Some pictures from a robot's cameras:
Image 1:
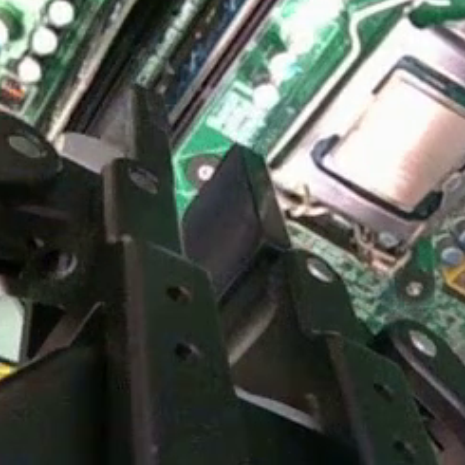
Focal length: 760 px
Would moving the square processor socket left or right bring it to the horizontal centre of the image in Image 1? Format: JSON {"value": "left"}
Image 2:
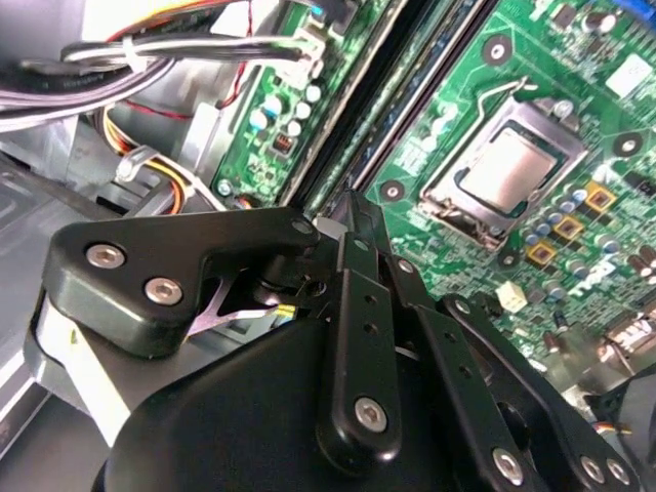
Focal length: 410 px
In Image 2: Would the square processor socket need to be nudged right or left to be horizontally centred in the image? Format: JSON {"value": "left"}
